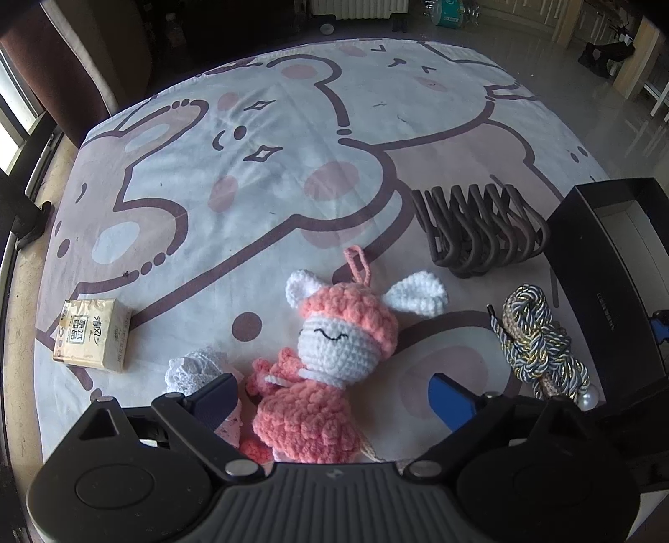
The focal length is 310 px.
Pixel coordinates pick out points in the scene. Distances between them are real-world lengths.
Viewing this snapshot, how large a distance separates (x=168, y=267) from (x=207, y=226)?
47 mm

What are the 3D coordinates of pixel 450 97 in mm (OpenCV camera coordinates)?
(147, -261, 309)

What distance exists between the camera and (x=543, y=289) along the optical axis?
0.685ft

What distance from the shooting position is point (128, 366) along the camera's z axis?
199 mm

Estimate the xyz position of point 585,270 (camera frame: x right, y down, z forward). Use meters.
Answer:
(0.188, -0.026, 0.177)

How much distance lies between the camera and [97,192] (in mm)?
277

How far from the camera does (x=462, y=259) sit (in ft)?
0.584

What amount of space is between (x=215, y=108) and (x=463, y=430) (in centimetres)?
40.7

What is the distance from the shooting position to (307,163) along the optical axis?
0.260 meters

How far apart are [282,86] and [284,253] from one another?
0.259m

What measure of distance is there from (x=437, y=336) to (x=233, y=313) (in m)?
0.140

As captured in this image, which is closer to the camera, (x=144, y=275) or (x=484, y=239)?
(x=484, y=239)

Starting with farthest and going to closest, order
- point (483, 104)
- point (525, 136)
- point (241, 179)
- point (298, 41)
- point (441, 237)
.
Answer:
point (298, 41)
point (483, 104)
point (525, 136)
point (241, 179)
point (441, 237)

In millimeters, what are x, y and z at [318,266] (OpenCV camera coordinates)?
(-11, -27, 220)

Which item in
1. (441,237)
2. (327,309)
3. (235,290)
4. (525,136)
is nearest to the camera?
(327,309)

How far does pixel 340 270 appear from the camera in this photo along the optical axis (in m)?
0.218

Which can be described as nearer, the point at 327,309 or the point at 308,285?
the point at 327,309

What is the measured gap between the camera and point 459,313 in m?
0.204

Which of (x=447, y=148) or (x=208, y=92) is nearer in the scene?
(x=447, y=148)

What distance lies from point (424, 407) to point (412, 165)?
204mm

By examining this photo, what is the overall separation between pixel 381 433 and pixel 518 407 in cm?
10.9

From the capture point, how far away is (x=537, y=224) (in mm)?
181

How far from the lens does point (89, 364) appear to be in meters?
0.178
